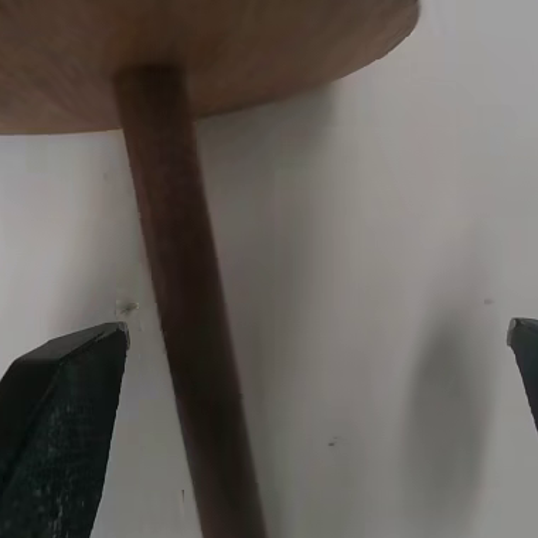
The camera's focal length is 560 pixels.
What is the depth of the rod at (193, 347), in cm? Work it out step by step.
True size ≈ 1.1 cm
Edges: (166, 353), (230, 341)
Size in pixels = √((230 - 166)² + (353 - 341)²) = 65 px
Distance from the camera = focal length · true size / size in pixels = 560 · 1.1 / 65 = 9.5 cm
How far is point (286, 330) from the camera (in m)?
0.12
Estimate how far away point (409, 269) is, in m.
0.12
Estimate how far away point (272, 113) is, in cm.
12.4
